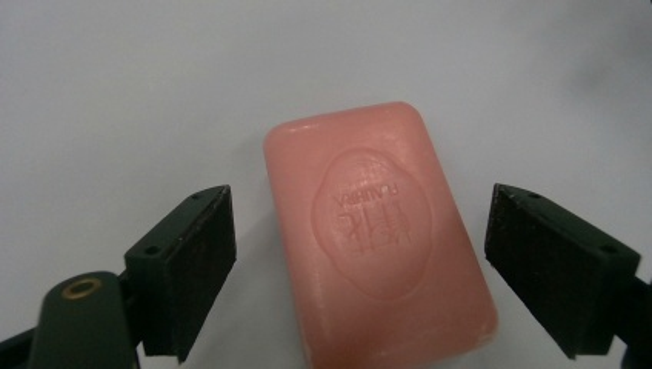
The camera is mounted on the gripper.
When the surface at (286, 82) and the surface at (577, 315) are compared by distance to the camera, the closer is the surface at (577, 315).
The camera sees the surface at (31, 277) at a depth of eleven centimetres.
The real-world distance between the surface at (31, 277) and the surface at (495, 82) is approximately nineteen centimetres.
The estimated depth of the surface at (266, 53) from the camera is fifteen centimetres.
